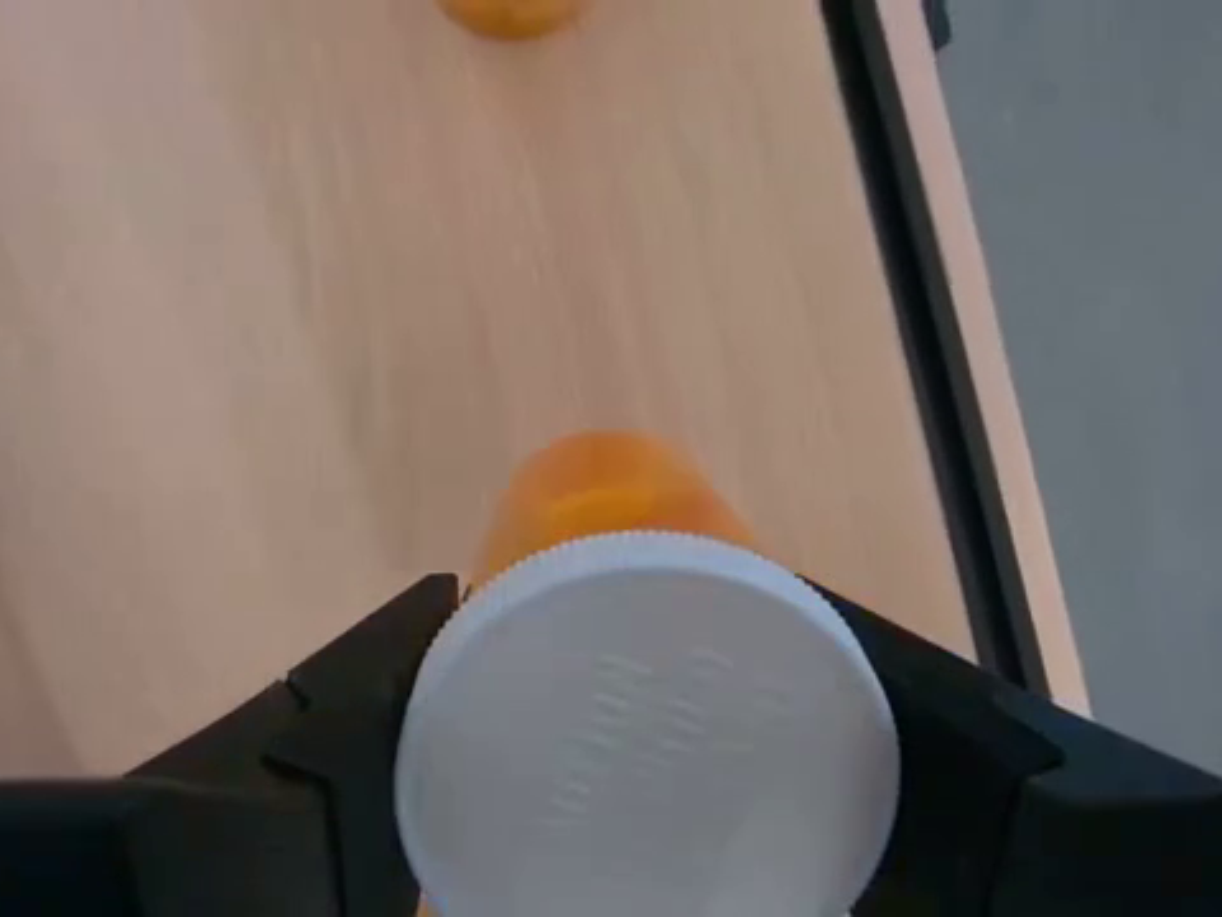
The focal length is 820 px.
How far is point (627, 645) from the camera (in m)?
0.068
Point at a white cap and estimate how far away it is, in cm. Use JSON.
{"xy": [647, 755], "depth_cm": 6.8}
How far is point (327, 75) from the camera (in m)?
0.174
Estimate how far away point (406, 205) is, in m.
0.179
